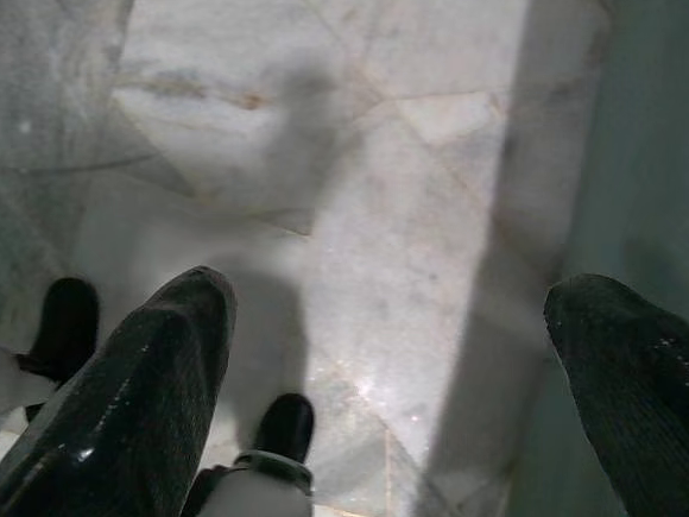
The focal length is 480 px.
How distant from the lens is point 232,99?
69.5cm

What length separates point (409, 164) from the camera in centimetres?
69.0

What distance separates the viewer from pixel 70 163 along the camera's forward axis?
68.0 cm

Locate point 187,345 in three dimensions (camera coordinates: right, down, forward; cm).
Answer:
(-2.5, 1.3, 7.6)

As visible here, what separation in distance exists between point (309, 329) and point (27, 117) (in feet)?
1.633

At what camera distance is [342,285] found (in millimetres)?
670

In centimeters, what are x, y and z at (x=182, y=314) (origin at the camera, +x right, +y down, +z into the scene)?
(-2.6, 0.9, 7.8)

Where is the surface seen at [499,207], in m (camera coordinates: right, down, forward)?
(0.221, -0.073, 0.687)

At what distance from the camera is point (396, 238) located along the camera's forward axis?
0.679 m

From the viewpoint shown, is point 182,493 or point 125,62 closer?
point 182,493

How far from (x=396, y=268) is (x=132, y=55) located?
1.596 feet

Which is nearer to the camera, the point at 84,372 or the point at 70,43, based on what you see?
the point at 84,372

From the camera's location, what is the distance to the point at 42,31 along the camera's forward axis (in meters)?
0.699

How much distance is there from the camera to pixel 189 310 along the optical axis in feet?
0.266

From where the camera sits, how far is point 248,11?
708 mm

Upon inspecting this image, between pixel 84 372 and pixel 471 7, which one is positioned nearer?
pixel 84 372

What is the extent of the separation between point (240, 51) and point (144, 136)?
0.184 metres

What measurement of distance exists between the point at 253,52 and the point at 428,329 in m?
0.470

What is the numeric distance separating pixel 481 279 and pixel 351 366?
0.219 meters

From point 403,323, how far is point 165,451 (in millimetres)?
613

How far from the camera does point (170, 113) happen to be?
691 millimetres
